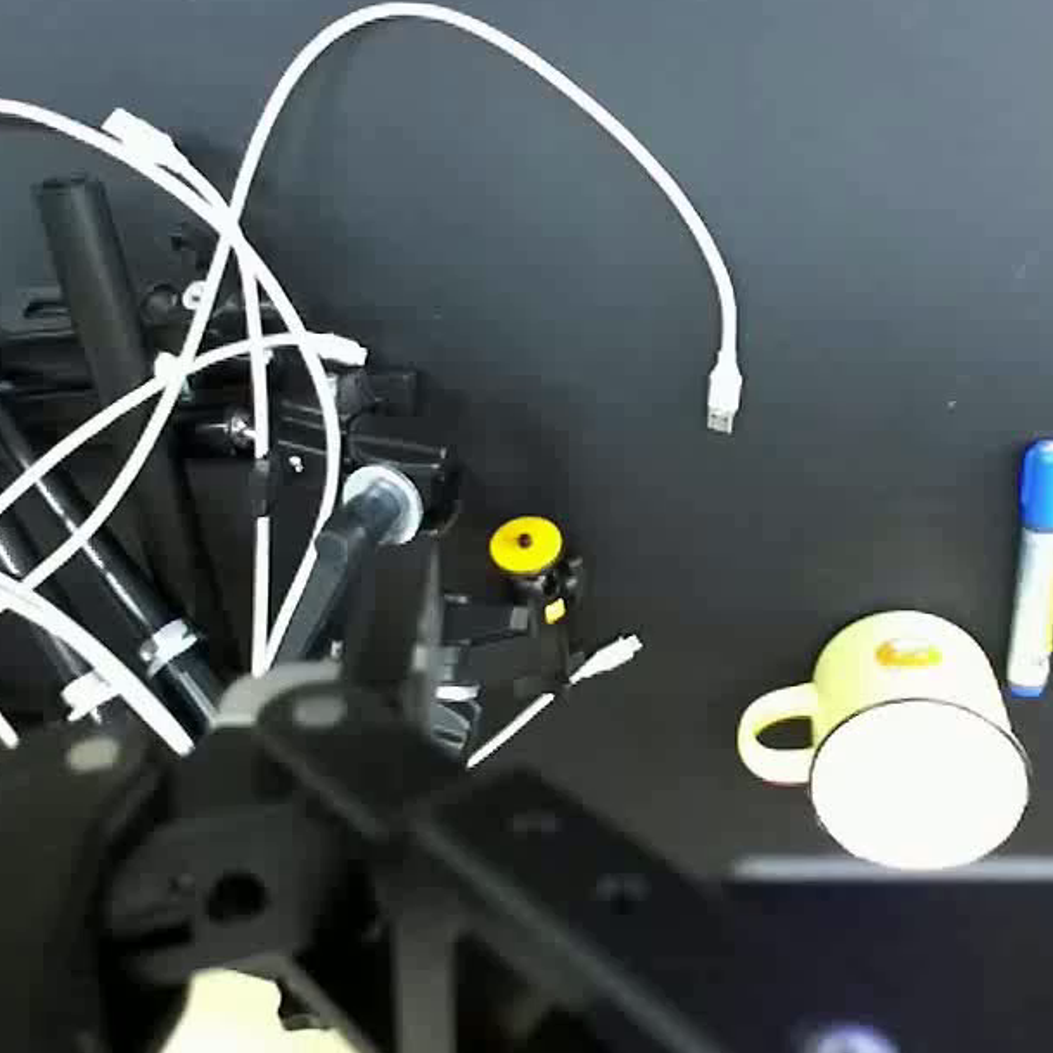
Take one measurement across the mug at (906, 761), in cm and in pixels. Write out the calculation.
Real size: about 12.2 cm
Opposite edges: (819, 653), (983, 855)
Size in pixels = sqrt((983 - 819)^2 + (855 - 653)^2) = 260 px
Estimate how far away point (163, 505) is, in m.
0.581
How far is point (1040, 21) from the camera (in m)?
0.505
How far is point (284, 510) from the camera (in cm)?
60.5
